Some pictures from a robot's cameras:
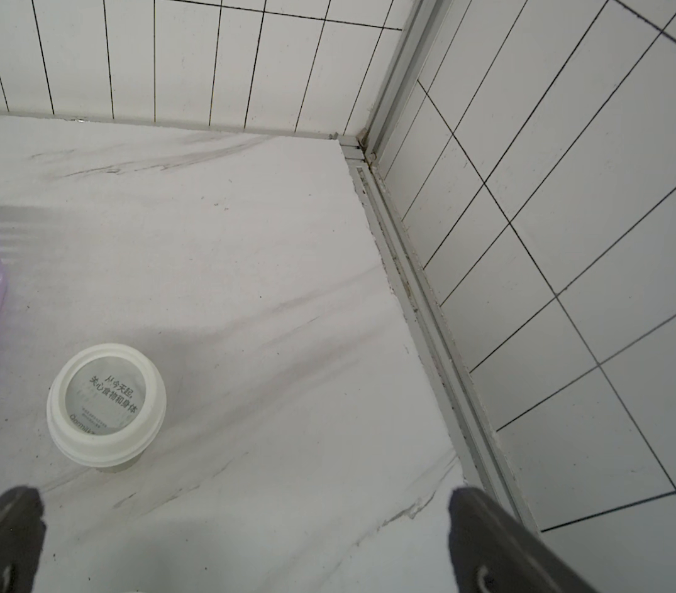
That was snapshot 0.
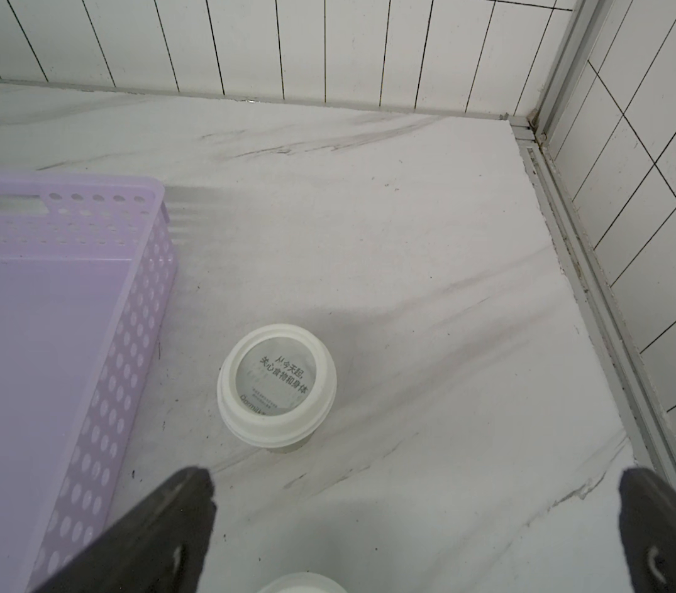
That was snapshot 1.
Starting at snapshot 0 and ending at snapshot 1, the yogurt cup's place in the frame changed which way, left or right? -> right
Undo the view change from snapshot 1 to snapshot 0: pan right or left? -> left
